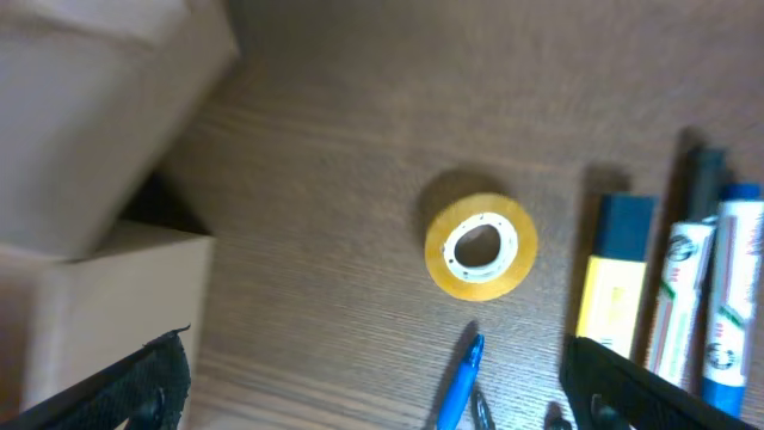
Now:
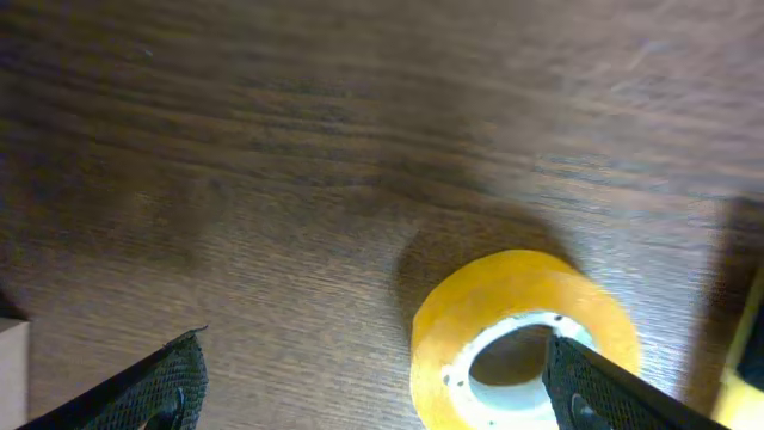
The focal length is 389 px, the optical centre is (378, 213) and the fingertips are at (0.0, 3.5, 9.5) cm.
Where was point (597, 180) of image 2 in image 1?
[517, 157]
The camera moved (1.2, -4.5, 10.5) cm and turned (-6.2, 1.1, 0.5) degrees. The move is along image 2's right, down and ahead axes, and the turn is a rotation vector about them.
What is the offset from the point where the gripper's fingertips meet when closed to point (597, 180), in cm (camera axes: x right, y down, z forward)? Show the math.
Match in image 1: (517, 157)
Lens distortion: small
With the camera's turn undone = (517, 157) rotated by (6.2, -1.1, -0.5) degrees = (511, 112)
Parallax in x = 511 - 597 = -86 px
Pixels from centre = 511 - 378 = 133 px
Depth = (focal length * move right - pixels from centre * move ahead) / parallax = (389 * 1.2 - 133 * 10.5) / (-86) = (466.8 - 1396.5) / (-86) = -929.7 / (-86) = 10.8 cm
Right of the camera = (x - centre x) * depth / focal length = (597 - 378) * 10.8 / 389 = 6.1 cm
Down from the camera = (y - centre y) * depth / focal length = (180 - 213) * 10.8 / 389 = -0.9 cm
From the fingertips = (right, down, depth) - fingertips = (6.1, -0.9, 10.8) - (0.0, 3.5, 9.5) = (6.1, -4.4, 1.3) cm
Would closing now pinch that exact spot? no
